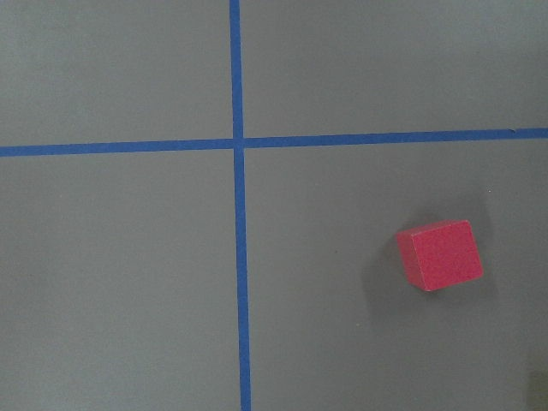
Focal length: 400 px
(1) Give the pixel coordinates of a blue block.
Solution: not in the image
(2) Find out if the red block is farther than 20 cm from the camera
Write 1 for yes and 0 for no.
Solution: 1
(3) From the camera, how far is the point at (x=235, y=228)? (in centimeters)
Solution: 38.8 cm
